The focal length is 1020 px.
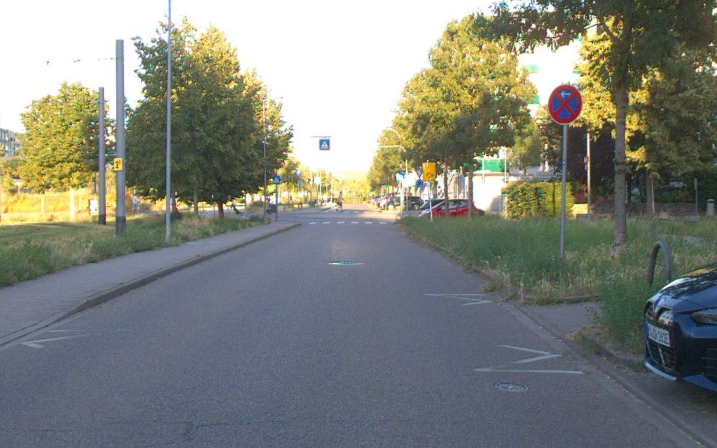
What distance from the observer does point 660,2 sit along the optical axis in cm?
1720

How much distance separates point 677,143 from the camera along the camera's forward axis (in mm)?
42933

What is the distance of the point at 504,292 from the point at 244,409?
917 centimetres

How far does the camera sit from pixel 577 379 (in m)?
8.80

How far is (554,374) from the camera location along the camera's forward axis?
29.2 feet

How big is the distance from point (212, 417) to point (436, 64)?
117 feet

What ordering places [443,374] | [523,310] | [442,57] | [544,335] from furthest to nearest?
[442,57], [523,310], [544,335], [443,374]

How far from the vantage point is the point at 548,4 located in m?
20.0

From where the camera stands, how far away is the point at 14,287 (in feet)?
53.0

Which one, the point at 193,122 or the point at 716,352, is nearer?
the point at 716,352

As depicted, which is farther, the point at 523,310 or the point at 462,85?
the point at 462,85

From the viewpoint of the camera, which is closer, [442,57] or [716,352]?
[716,352]

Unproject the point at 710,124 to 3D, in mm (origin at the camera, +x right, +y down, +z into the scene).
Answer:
(14717, -3953, 42472)

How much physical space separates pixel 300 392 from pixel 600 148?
159 feet

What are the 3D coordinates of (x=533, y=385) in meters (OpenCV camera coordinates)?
(1.43, 1.25, 8.36)

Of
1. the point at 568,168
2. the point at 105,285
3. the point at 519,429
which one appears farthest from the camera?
the point at 568,168

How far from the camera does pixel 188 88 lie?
43778mm

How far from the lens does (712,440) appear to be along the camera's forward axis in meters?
6.45

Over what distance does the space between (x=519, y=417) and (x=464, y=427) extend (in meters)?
0.54

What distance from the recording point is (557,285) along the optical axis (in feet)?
48.2

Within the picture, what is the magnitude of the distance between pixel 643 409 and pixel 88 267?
14800 millimetres

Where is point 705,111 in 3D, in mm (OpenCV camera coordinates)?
(14466, -4480, 42308)

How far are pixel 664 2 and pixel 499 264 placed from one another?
17.7ft
